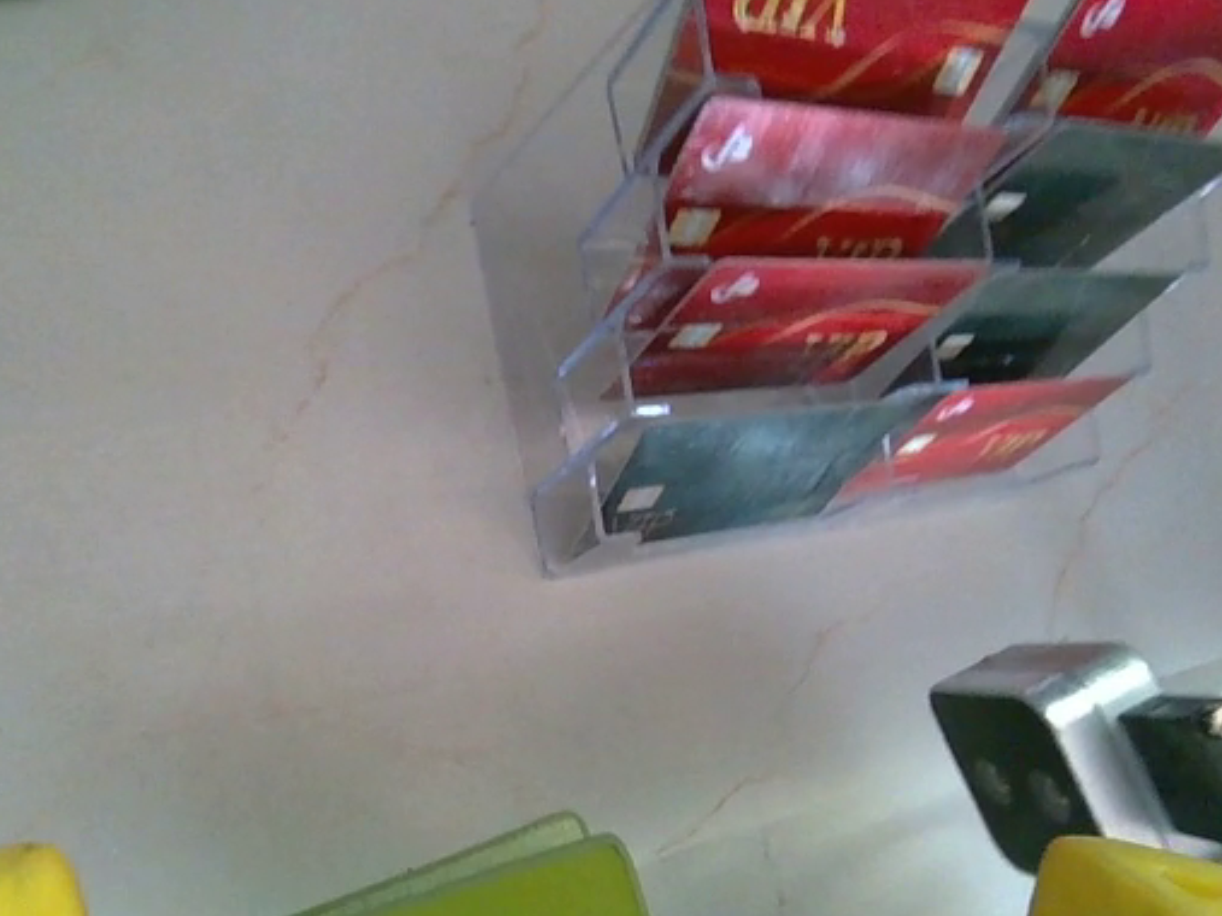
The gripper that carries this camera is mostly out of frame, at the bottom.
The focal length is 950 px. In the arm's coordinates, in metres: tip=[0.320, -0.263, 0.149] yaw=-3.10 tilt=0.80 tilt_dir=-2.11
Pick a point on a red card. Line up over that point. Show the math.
Red card: at (1155, 51)
Spot straight below the gripper: (260, 804)
Gap right in the picture ≈ 0.179 m
Gap up in the picture ≈ 0.174 m
Picture right, in the arm's axes = (cos(yaw), sin(yaw)) = (cos(-3.10), sin(-3.10)) = (-0.999, -0.042)
Picture up, in the arm's axes = (-sin(yaw), cos(yaw)) = (0.042, -0.999)
Move = gap right × picture right + gap up × picture up = 0.179 × (-0.999, -0.042) + 0.174 × (0.042, -0.999) = (-0.172, -0.181) m
New position = tip + move = (0.320, -0.263) + (-0.172, -0.181) = (0.148, -0.444) m
Distance to move = √((-0.172)² + (-0.181)²) = 0.250 m
Lined up before moving (within 0.02 m)? 0.250 ≥ 0.02, so no
